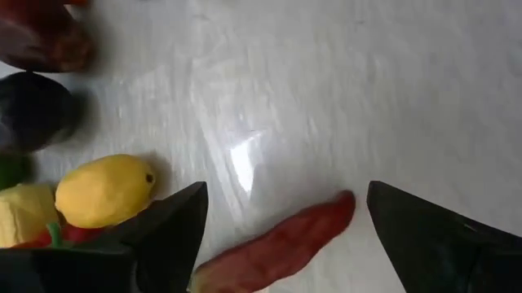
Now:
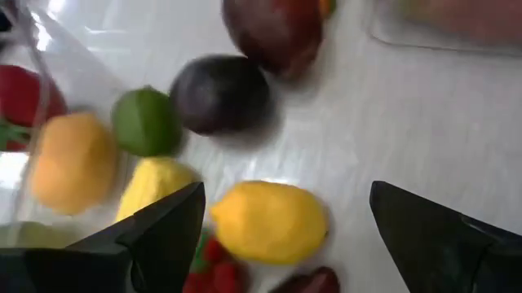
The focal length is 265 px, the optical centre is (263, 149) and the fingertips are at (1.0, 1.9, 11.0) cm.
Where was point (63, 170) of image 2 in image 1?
out of view
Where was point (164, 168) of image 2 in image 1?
[9, 194]
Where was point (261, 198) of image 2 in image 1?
[79, 178]
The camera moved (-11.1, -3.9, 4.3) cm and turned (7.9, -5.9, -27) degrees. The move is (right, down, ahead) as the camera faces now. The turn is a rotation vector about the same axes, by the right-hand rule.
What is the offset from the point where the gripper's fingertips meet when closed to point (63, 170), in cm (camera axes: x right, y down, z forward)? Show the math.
In image 1: out of view, so can't triangulate
Depth ~ 18.1 cm
Right of the camera ~ -13.9 cm
Down from the camera ~ 1.5 cm
Offset = (right, down, depth) - fingertips = (-13.9, 1.5, 18.1) - (1.0, 1.9, 11.0) = (-14.9, -0.4, 7.1) cm
Between the fingers? no
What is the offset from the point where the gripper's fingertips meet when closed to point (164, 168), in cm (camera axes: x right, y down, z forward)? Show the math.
In image 1: (9, 194)
Lens distortion: small
Corrected for the turn = (9, 194) rotated by (-7.9, 5.9, 27) degrees = (54, 120)
Shift in x = 54 - 164 = -110 px
Pixels from centre = 54 - 263 = -209 px
Depth = (focal length * move right - pixels from centre * move ahead) / shift = (265 * (-11.1) - (-209) * 4.3) / (-110) = (-2941.5 - (-898.7)) / (-110) = -2042.8 / (-110) = 18.6 cm
Right of the camera = (x - centre x) * depth / focal length = (164 - 263) * 18.6 / 265 = -6.9 cm
Down from the camera = (y - centre y) * depth / focal length = (168 - 149) * 18.6 / 265 = 1.3 cm
Offset = (right, down, depth) - fingertips = (-6.9, 1.3, 18.6) - (1.0, 1.9, 11.0) = (-7.9, -0.6, 7.6) cm
Between the fingers? no
